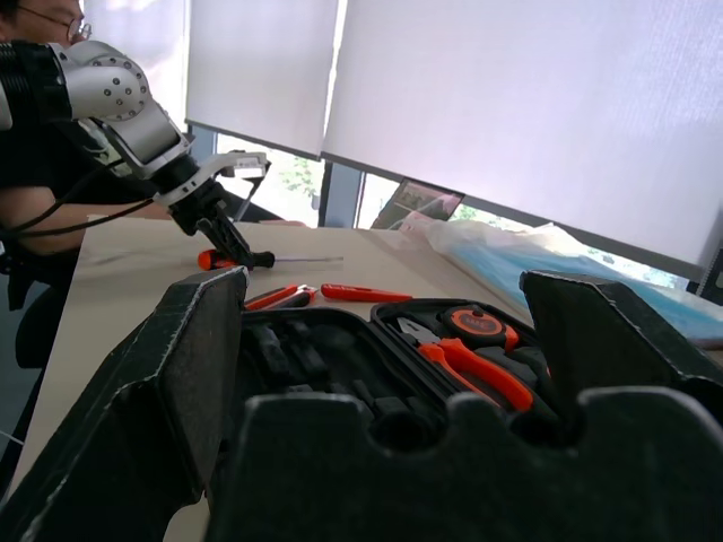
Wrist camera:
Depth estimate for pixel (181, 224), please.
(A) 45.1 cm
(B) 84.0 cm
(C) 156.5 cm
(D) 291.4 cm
A
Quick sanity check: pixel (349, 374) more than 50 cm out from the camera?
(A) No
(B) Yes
A
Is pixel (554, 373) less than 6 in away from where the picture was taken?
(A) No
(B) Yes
B
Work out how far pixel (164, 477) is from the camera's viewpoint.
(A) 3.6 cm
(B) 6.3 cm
B
